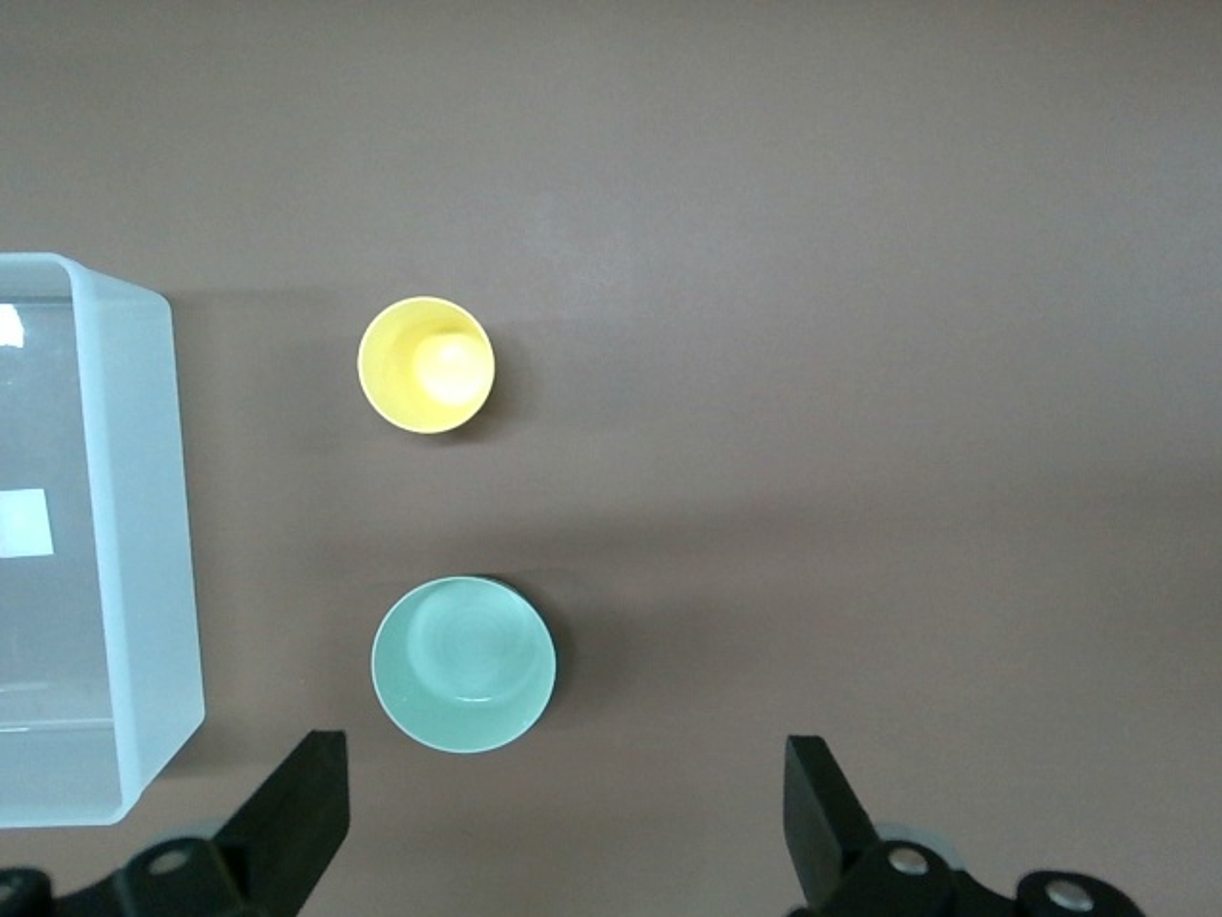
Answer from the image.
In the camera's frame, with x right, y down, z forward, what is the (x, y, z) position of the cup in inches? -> (-5.0, -2.6, 19.2)
